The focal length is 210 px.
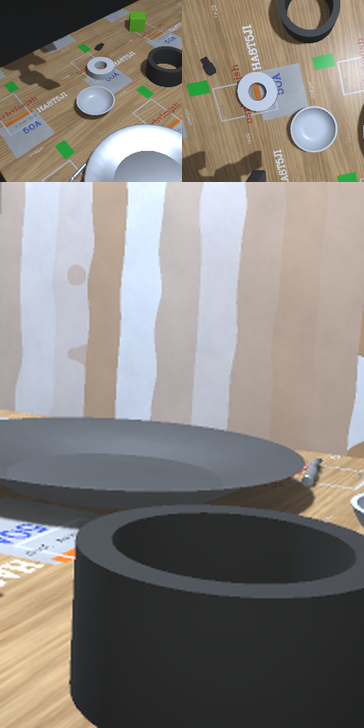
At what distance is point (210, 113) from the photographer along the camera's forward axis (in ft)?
1.374

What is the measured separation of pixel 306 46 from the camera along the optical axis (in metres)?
0.390

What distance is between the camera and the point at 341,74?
0.381m

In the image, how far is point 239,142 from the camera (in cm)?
41.1

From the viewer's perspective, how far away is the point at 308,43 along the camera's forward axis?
1.279ft

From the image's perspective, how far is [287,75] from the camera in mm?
396

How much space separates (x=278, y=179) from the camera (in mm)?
401
